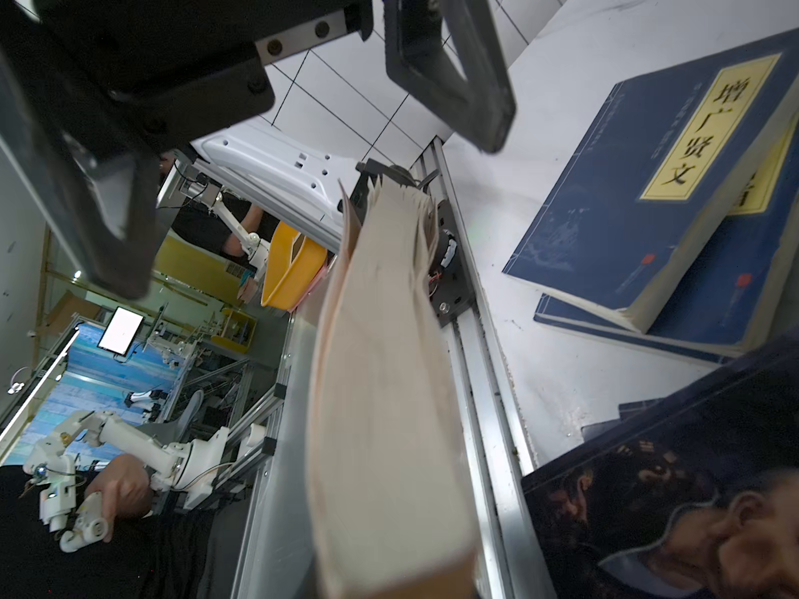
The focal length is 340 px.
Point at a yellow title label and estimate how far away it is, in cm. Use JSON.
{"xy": [736, 86], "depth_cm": 20.8}
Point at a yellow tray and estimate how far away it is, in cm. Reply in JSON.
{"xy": [297, 257], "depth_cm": 78.2}
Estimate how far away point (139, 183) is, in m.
0.098
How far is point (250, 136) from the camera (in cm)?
38.3
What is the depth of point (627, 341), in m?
0.227
